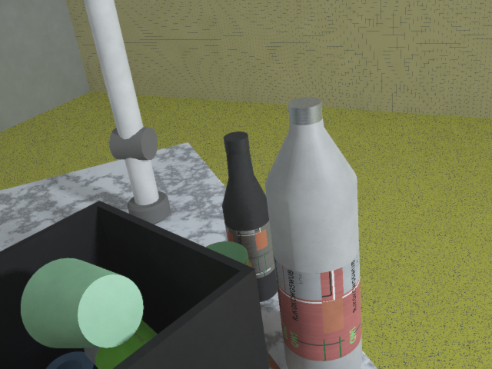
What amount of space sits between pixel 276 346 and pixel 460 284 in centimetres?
139.5

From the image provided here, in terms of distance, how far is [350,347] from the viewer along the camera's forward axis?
56.0 centimetres

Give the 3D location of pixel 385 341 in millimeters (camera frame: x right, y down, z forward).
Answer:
(432, 487, 1639)

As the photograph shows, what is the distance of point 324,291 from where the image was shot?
515 millimetres

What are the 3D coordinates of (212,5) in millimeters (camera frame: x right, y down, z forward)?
(-231, -1233, 3649)

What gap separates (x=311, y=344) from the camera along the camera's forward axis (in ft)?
1.803

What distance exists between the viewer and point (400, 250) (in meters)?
2.043

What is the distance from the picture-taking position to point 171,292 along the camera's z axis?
610 mm

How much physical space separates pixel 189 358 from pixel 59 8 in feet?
14.336

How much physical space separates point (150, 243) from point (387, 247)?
5.341ft

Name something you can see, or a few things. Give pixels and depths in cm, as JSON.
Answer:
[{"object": "bottle", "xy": [315, 244], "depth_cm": 49.1}]

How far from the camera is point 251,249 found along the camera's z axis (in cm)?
67.6

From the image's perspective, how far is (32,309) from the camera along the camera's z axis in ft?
1.573

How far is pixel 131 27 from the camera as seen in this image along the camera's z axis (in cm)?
409.1

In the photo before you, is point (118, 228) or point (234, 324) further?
point (118, 228)

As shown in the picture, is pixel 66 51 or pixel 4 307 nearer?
pixel 4 307

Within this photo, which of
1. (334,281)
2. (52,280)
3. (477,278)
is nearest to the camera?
(52,280)

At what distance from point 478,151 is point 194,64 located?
2.134 m
